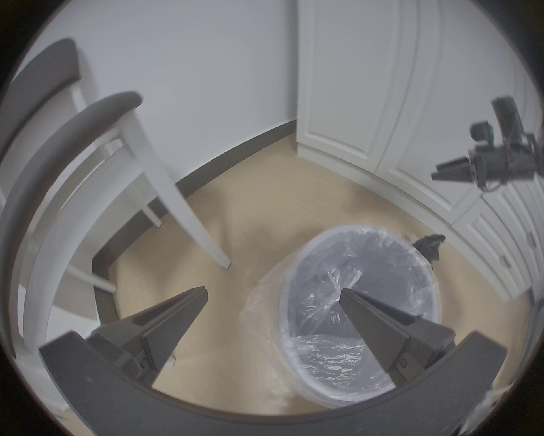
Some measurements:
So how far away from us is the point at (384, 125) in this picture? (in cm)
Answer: Roughly 36.5 cm from the viewpoint.
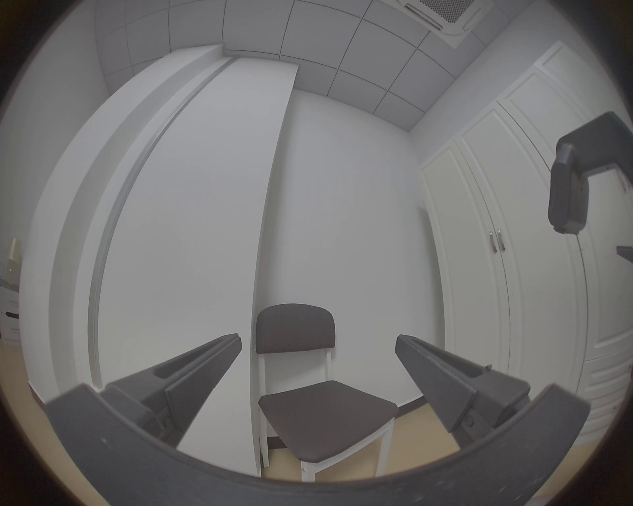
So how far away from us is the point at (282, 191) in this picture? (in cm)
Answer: Roughly 98.5 cm from the viewpoint.
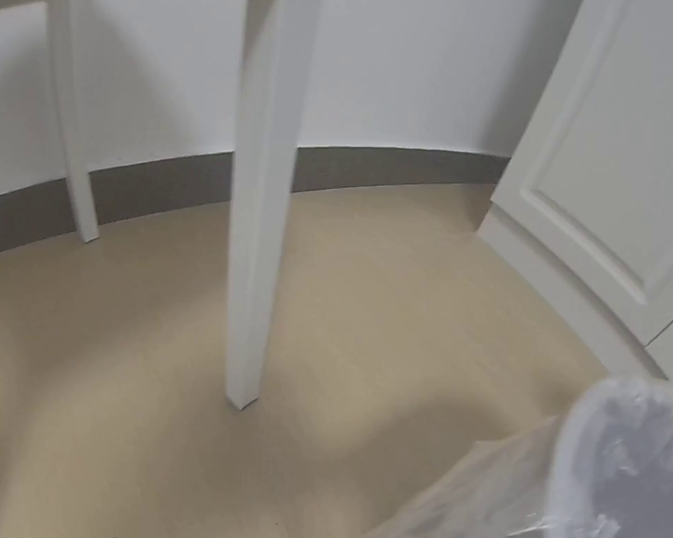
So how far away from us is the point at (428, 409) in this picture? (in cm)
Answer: Roughly 40.9 cm from the viewpoint.
